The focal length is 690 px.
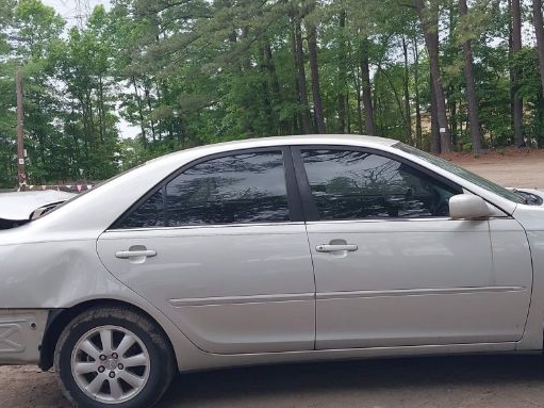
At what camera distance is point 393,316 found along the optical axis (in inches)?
161

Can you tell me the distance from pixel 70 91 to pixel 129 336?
181ft

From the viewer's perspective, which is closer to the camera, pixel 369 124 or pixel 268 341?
pixel 268 341

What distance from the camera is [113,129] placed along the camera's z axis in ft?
197

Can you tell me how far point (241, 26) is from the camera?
110ft

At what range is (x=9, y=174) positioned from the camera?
2262 inches

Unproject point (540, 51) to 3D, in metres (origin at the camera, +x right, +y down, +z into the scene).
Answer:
(13.03, -7.40, 33.24)

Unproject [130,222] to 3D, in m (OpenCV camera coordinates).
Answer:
(-0.86, 0.11, 4.32)

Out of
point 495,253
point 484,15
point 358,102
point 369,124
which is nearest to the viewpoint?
point 495,253

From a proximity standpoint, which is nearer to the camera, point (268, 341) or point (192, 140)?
point (268, 341)

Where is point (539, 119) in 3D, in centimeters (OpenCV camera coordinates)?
(1601, -504, 4087)

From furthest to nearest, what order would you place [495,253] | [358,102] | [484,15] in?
[358,102] > [484,15] > [495,253]

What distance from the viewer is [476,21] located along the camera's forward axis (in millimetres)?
29215

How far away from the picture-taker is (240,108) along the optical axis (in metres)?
44.2

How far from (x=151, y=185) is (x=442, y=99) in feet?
108

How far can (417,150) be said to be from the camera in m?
4.80

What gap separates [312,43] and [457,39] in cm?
970

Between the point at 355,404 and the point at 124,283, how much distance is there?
1.56 m

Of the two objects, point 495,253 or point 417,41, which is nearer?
point 495,253

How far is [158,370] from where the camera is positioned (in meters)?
4.18

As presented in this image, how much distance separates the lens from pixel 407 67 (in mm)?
49498

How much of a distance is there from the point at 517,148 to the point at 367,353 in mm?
36502

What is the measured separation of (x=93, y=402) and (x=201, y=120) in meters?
45.9
